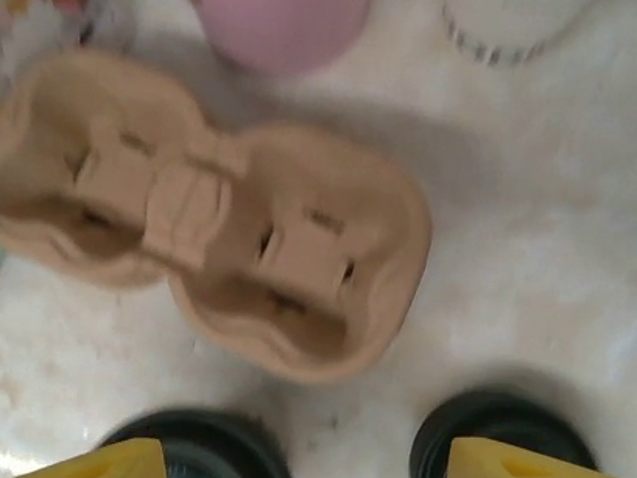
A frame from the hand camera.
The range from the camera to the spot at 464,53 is 35.2cm.
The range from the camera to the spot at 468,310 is 34.0cm.
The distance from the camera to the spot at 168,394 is 34.2cm.
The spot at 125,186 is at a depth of 31.4cm.
